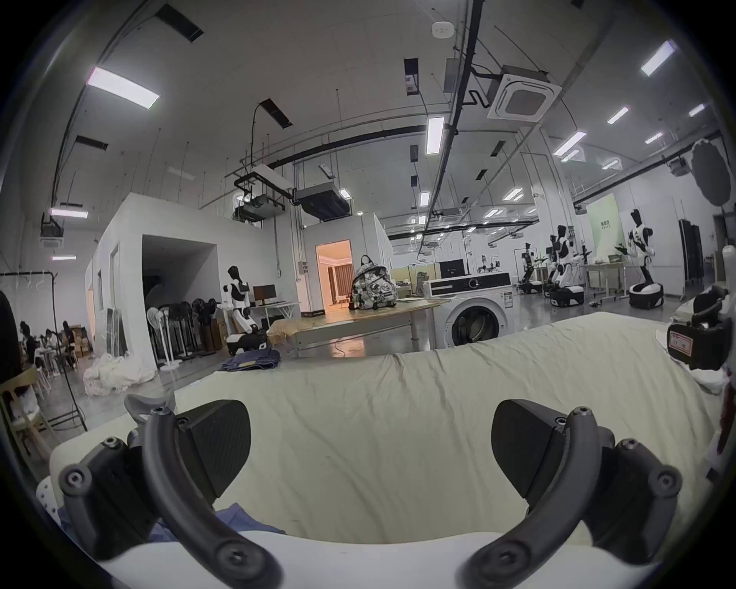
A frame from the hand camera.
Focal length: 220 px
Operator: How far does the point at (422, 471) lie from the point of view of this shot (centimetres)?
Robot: 26.8
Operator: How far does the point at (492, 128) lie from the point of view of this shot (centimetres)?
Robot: 466.3
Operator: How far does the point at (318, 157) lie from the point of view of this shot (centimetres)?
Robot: 588.3
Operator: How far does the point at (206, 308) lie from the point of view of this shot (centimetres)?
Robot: 362.9
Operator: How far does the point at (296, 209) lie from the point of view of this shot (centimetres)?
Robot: 633.5
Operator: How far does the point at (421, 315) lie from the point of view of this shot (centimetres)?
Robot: 140.9
